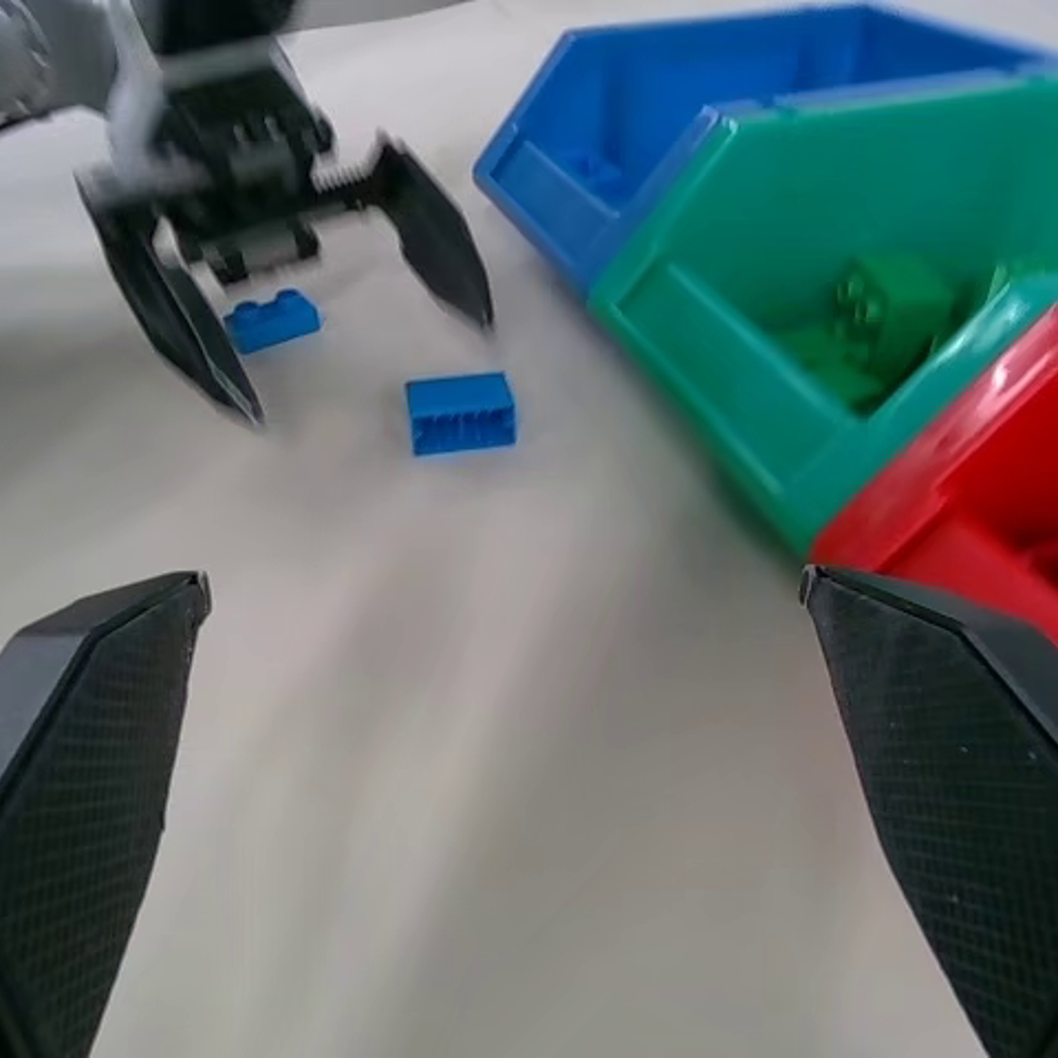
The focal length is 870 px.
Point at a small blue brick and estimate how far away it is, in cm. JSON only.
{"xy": [463, 413], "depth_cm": 25.6}
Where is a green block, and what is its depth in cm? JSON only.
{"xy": [688, 296], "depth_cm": 23.9}
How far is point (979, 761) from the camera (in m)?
0.071
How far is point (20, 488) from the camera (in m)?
0.259
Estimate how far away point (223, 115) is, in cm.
25.2
